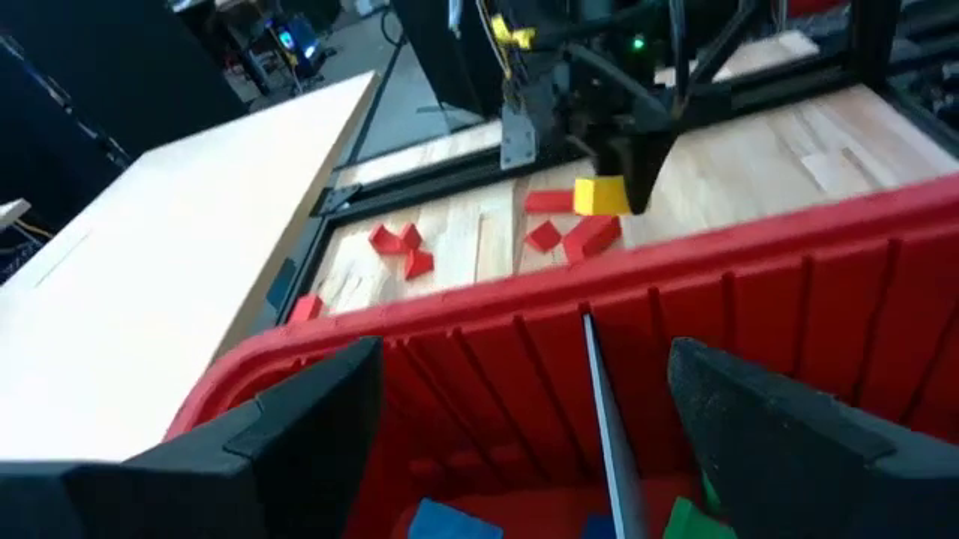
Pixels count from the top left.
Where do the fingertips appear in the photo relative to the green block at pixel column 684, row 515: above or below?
Above
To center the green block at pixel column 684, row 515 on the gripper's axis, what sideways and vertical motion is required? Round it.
12 centimetres to the right, 19 centimetres down
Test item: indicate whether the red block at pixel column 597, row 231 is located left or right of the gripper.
Right
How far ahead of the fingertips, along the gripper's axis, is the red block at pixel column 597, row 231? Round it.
Approx. 40 centimetres
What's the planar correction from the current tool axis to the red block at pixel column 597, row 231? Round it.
11 centimetres to the right, 8 centimetres down
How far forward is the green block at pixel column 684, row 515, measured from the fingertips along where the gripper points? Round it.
Approx. 14 centimetres
